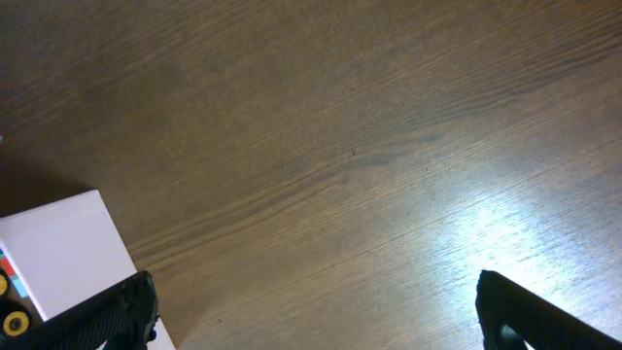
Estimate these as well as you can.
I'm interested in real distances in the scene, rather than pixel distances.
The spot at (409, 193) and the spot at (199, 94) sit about 22 centimetres from each other.
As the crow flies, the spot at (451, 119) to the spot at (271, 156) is 17 centimetres.
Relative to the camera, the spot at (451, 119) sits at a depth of 29 centimetres.
